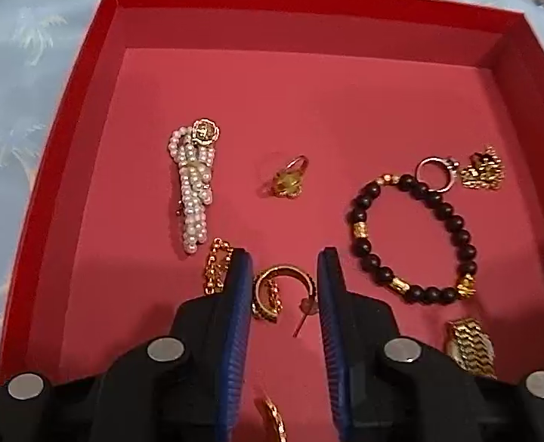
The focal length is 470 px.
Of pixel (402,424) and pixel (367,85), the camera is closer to pixel (402,424).
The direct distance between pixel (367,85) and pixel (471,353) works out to 0.156 metres.
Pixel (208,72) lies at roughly 0.247 metres from the camera.
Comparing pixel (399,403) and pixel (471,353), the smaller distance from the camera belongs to pixel (399,403).
